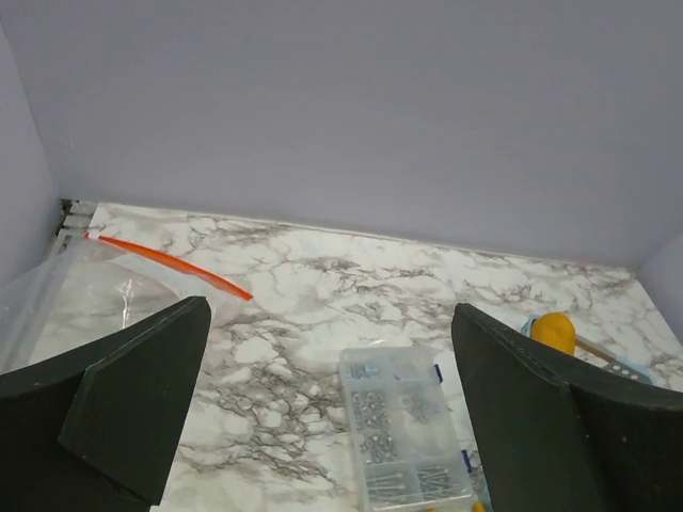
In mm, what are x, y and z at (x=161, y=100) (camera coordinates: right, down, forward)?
(-249, -218, 565)

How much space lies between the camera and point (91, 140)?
0.601 meters

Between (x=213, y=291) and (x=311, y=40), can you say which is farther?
(x=213, y=291)

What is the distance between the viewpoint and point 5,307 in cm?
53.4

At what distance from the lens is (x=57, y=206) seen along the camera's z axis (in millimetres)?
665

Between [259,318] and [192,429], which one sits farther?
[259,318]

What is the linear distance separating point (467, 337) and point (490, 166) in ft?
2.079

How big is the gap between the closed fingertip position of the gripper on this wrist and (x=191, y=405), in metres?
0.431

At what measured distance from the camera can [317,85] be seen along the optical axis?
568 millimetres

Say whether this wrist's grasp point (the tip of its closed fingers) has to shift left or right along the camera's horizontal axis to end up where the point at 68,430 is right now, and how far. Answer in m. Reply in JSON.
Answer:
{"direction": "left", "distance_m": 0.044}

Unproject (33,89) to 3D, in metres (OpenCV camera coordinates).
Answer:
(-0.404, -0.224, 0.537)

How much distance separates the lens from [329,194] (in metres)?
0.719

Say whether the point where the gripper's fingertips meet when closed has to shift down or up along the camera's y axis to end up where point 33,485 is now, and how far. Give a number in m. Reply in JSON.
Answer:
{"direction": "down", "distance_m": 0.019}

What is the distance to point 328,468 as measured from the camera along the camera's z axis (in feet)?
1.646

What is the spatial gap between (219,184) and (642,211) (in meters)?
0.807

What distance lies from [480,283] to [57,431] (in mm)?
779

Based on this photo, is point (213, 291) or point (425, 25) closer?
point (425, 25)

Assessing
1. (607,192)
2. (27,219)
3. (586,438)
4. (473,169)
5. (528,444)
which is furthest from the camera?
(607,192)

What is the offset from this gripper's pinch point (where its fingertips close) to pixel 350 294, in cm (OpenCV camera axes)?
(1.7, 3.7, 53.7)

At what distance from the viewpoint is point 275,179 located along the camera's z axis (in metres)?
0.686

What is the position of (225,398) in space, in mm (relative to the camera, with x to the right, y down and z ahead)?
(-149, 173, 525)

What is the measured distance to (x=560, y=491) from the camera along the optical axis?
7.3 cm

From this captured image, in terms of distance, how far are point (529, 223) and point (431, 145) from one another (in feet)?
0.976

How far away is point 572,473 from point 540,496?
0.050ft

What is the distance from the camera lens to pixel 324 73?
0.554m

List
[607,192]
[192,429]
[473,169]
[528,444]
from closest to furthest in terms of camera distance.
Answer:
1. [528,444]
2. [192,429]
3. [473,169]
4. [607,192]

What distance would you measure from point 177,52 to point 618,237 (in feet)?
2.916
